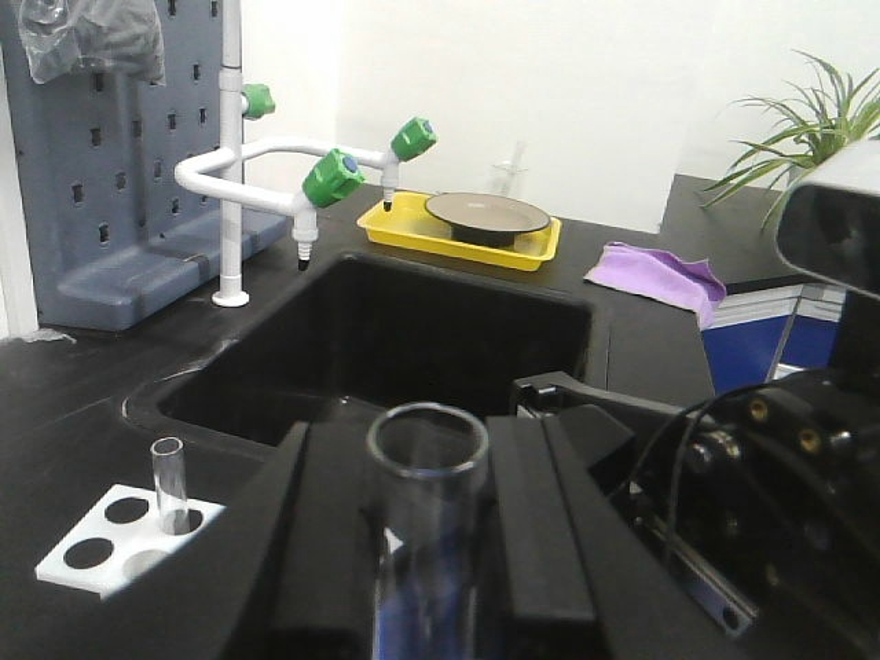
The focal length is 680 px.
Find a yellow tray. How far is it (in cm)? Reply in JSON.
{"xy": [435, 242], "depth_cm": 111.3}
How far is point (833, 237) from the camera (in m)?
0.172
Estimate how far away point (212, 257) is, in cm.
89.3
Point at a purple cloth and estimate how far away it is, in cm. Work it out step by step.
Pixel: (659, 270)
Opposite edges: (602, 252), (720, 301)
Size in pixels = √((720 − 602)² + (301 − 252)²) = 128 px
Actual size ≈ 20.6 cm
Depth = focal length × actual size ÷ size in pixels = 680 × 20.6 ÷ 128 = 109.4 cm
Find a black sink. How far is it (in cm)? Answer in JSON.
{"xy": [414, 332], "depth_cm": 107.2}
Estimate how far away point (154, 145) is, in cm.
86.6
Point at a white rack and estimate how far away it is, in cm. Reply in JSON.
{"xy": [103, 543], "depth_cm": 37.2}
